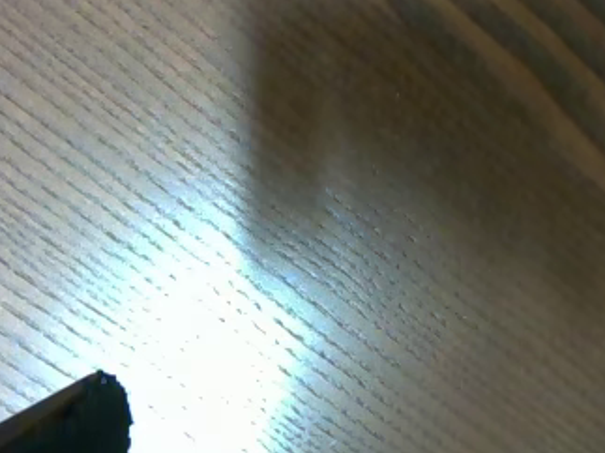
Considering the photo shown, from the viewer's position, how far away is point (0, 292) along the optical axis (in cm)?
17.2

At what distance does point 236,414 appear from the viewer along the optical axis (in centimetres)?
17.4

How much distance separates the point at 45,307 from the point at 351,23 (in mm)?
107

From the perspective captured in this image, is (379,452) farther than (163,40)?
Yes

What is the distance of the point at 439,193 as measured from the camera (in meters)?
0.154

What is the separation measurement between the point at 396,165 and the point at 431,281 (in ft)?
0.107

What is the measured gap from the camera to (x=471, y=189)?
0.153 metres

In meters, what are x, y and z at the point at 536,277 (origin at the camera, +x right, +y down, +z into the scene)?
(0.063, 0.014, 0.156)

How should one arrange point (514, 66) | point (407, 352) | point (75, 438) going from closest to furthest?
1. point (75, 438)
2. point (514, 66)
3. point (407, 352)

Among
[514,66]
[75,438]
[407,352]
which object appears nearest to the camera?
[75,438]

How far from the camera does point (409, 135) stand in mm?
151

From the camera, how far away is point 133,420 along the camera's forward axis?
17.7cm

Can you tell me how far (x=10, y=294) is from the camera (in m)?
0.171

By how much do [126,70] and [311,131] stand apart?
4.7 centimetres

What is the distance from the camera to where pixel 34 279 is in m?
0.170

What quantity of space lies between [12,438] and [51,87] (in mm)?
100

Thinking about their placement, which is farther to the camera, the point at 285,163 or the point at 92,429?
the point at 285,163

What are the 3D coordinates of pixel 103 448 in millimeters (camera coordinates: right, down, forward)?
(-29, 33, 100)

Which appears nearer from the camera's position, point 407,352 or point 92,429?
point 92,429

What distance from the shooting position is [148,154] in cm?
15.9

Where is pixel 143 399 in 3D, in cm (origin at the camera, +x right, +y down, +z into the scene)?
(-4.1, 4.6, 17.5)

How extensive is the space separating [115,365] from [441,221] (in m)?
0.094
